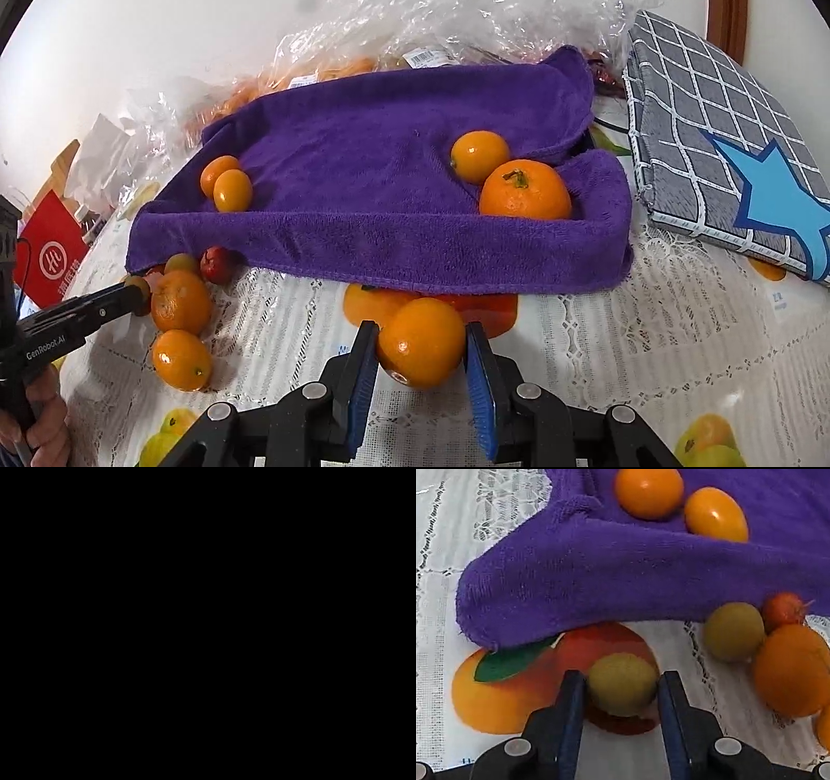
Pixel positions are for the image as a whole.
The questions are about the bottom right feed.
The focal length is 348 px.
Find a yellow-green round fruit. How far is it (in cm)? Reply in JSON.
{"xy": [621, 680], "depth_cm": 11.3}
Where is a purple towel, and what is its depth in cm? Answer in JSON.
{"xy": [674, 573], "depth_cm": 14.6}
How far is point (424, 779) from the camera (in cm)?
6.2
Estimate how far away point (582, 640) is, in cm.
14.3
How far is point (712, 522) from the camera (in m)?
0.178
